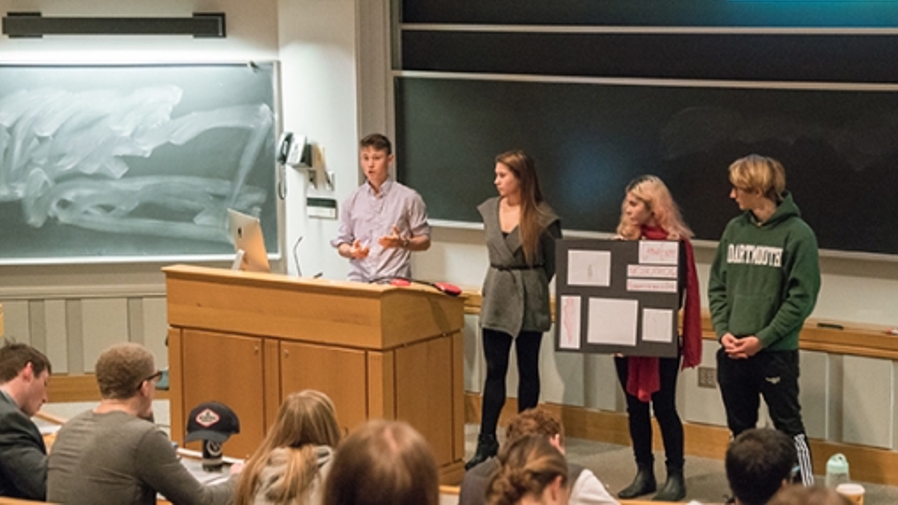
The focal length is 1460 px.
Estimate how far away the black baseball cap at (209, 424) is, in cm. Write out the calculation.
Edge pixels: (186, 424), (239, 424)
Actual size ≈ 16.7 cm
Size in pixels = 239 − 186 = 53 px
Depth = focal length × actual size / size in pixels = 1460 × 16.7 / 53 = 460.0 cm
